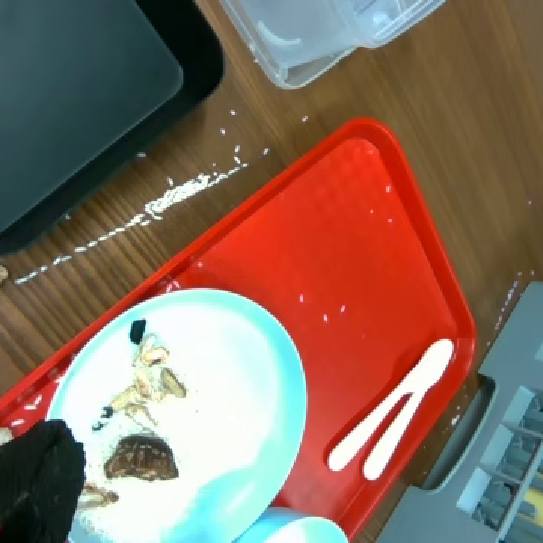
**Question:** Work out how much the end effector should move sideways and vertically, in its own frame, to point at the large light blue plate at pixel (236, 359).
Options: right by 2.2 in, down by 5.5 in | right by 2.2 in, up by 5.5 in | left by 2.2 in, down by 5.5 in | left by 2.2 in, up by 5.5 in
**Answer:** left by 2.2 in, down by 5.5 in

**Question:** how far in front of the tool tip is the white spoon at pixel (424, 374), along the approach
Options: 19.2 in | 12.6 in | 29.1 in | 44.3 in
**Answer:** 12.6 in

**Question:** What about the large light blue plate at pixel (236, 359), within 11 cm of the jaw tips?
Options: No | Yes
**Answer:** No

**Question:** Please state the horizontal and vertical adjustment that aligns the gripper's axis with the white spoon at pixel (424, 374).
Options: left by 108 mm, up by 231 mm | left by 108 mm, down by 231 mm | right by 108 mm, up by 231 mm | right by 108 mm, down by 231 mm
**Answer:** right by 108 mm, down by 231 mm

